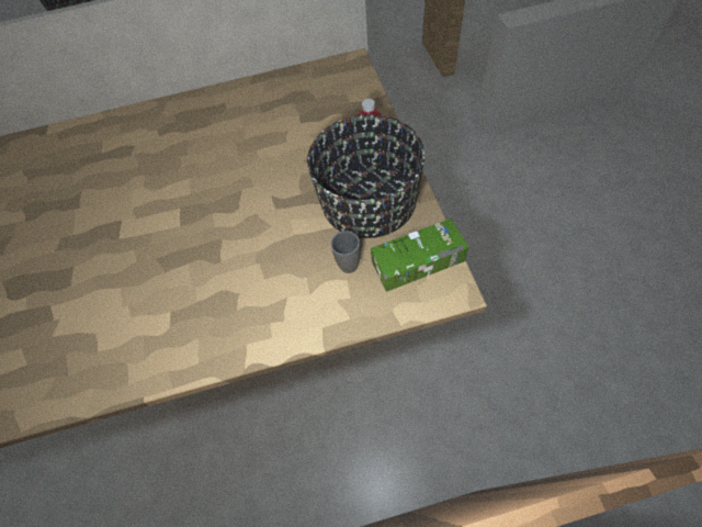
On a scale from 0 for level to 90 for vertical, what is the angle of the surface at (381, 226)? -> 86°
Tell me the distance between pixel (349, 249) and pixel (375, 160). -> 11.4 in
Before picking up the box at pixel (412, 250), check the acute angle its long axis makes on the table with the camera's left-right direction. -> 21°
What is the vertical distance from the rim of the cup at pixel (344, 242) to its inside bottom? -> 3.6 in
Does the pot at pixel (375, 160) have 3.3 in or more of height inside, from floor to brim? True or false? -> true
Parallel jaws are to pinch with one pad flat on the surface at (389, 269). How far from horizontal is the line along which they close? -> 89°
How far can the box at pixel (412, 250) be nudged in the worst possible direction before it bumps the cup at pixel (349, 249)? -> 0.9 in
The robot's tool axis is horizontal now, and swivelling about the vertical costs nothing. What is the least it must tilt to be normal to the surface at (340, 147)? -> 4°
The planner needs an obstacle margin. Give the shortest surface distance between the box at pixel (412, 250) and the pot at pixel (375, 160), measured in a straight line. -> 2.0 in
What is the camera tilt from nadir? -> 30°
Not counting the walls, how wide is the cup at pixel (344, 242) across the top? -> 2.1 in
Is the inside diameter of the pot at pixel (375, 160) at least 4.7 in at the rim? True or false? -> true
